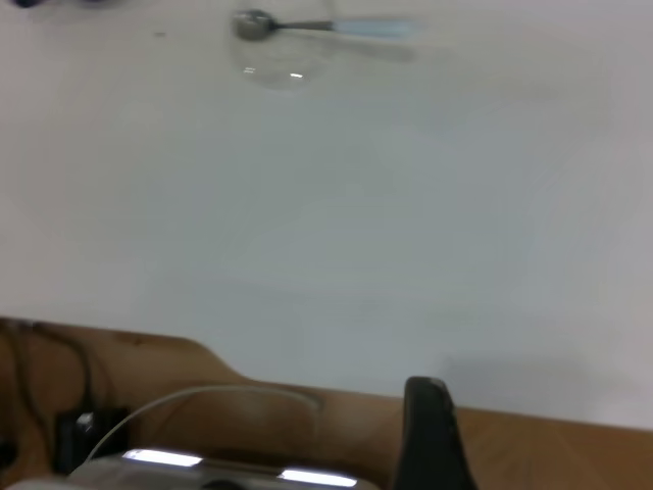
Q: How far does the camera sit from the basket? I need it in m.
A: not in the image
